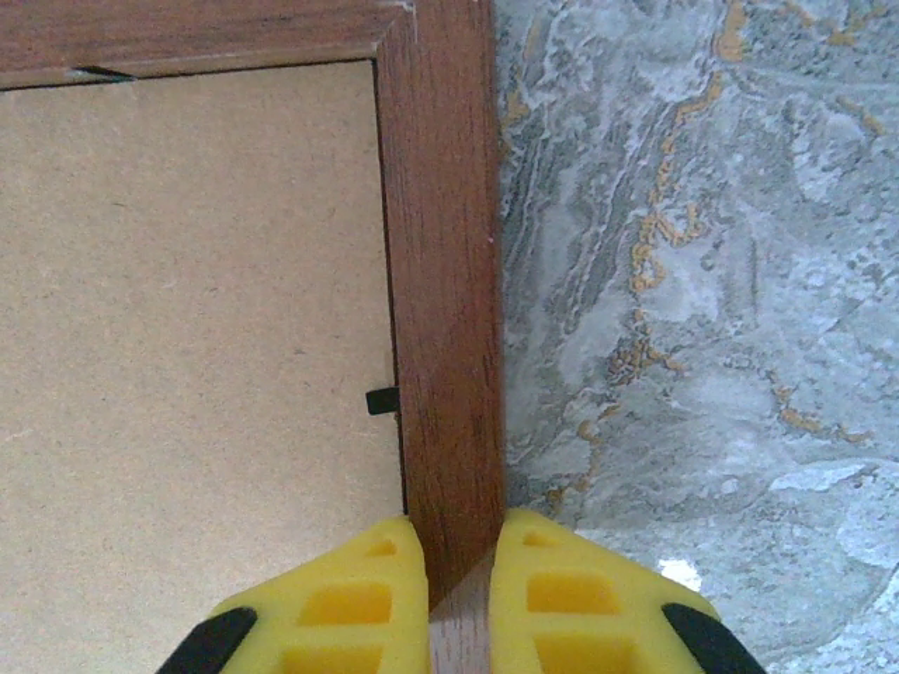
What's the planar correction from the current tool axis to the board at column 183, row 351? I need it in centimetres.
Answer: left by 5.1 cm and up by 2.6 cm
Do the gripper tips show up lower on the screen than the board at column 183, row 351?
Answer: yes
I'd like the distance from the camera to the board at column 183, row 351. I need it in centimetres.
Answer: around 10.2 cm
